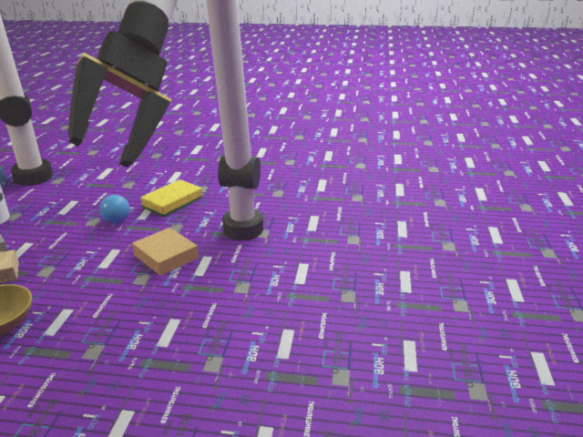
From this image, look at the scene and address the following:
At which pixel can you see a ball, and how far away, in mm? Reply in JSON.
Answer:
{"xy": [114, 208], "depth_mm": 1030}

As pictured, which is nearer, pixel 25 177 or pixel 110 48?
pixel 110 48

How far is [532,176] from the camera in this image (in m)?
1.237

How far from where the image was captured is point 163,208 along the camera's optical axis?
3.522ft

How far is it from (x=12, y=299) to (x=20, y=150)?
491 millimetres

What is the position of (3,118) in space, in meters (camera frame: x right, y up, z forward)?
(-0.615, 0.213, 1.138)

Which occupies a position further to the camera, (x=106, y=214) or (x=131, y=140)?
(x=106, y=214)

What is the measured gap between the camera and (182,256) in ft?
3.032

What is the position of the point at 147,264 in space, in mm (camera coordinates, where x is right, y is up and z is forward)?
(-252, -80, 932)

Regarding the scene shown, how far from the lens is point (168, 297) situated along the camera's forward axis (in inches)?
33.64

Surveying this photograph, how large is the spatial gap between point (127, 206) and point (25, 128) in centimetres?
34.0

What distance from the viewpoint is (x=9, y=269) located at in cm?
88.5

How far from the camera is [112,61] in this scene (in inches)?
20.21

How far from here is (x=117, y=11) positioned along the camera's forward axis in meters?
3.170

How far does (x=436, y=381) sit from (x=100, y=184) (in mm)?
870

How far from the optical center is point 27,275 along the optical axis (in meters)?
0.912

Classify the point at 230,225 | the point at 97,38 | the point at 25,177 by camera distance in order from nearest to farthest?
the point at 230,225, the point at 25,177, the point at 97,38

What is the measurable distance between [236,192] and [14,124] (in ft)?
1.819
